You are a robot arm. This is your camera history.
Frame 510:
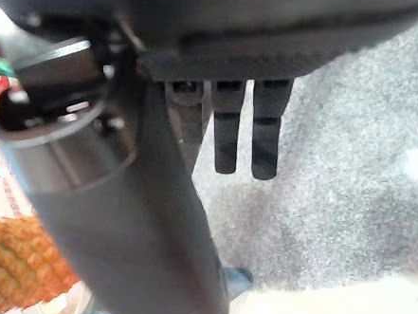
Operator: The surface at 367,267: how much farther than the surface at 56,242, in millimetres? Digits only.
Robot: 348
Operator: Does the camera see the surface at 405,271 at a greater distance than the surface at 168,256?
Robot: yes
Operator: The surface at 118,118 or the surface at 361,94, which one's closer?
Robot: surface at 118,118
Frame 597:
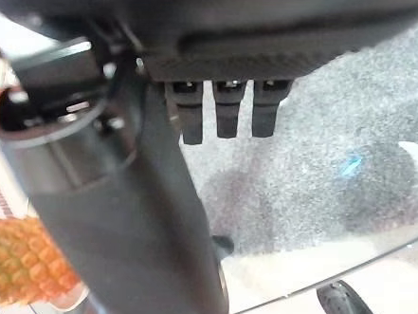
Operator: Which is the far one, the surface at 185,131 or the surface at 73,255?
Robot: surface at 185,131
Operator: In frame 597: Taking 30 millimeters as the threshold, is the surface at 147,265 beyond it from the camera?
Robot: yes
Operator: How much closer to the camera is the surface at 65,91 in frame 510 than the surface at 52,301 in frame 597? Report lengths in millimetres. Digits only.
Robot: 219
